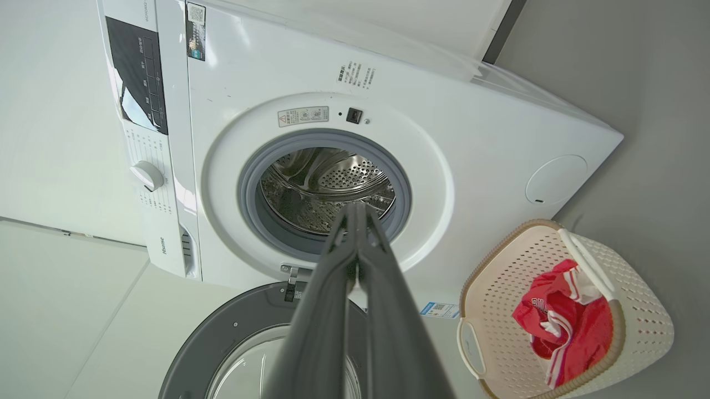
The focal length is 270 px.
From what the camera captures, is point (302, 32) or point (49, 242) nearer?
point (302, 32)

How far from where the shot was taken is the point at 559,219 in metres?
0.569

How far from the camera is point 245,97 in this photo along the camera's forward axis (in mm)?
393

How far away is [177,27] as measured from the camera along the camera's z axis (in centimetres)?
33.9

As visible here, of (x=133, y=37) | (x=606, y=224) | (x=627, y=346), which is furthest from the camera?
(x=606, y=224)

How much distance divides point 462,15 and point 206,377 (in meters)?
1.138

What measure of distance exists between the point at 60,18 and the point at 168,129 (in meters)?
0.858

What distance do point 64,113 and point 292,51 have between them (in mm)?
1182

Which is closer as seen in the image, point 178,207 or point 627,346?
point 627,346

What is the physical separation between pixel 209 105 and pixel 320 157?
0.507 meters

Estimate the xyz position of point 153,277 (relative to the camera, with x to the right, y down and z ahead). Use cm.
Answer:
(-96.3, 38.7, 131.9)

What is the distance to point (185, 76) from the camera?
376mm

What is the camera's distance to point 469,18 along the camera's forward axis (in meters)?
0.828

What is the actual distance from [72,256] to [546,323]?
6.286 feet

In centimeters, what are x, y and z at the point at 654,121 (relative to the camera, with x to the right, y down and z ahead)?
(50.6, -12.9, 43.2)

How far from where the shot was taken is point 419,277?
2.190 ft

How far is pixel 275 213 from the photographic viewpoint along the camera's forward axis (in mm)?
646

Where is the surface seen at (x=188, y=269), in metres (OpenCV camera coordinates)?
(-0.380, 0.165, 0.637)

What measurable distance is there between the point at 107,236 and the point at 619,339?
6.362 feet

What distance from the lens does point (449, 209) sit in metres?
0.534

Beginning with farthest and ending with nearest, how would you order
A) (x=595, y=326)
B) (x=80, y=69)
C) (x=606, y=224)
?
(x=80, y=69) > (x=606, y=224) > (x=595, y=326)

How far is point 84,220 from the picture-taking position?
1.339m

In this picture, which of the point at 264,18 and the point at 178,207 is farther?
the point at 178,207
